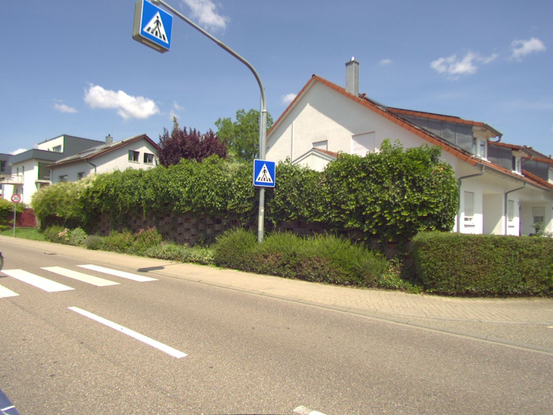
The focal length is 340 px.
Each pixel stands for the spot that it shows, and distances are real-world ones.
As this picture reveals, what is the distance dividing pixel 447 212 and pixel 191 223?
881 centimetres

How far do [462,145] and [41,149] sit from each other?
67.7 meters

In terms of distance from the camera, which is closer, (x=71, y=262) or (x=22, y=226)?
(x=71, y=262)

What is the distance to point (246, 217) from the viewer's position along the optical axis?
36.6 ft

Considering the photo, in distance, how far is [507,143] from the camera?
18.2m

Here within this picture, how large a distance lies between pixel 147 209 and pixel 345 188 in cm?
916

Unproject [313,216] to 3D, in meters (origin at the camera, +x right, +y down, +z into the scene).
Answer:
(1.01, 0.24, 9.57)

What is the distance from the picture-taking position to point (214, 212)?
1205 cm

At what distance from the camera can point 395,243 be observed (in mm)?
8655

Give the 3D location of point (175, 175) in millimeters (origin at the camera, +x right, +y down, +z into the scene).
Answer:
(-3912, -1203, 13101)

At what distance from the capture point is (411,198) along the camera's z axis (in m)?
7.93

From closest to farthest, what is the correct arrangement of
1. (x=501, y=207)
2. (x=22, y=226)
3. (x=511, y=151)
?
(x=501, y=207) → (x=511, y=151) → (x=22, y=226)

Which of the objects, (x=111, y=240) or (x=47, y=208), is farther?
(x=47, y=208)

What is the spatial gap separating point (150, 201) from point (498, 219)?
1584 cm

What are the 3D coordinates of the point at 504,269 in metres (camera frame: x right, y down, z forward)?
(4.47, 1.19, 7.10)

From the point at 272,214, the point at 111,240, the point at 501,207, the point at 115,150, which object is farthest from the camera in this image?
the point at 115,150

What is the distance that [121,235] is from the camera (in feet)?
47.4

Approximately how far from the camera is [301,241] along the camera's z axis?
9.23 metres

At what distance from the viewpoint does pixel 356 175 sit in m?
8.88

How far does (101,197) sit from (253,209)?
1003cm

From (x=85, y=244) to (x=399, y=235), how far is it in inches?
555

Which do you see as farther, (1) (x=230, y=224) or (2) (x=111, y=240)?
(2) (x=111, y=240)

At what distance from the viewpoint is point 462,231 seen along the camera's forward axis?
7681mm
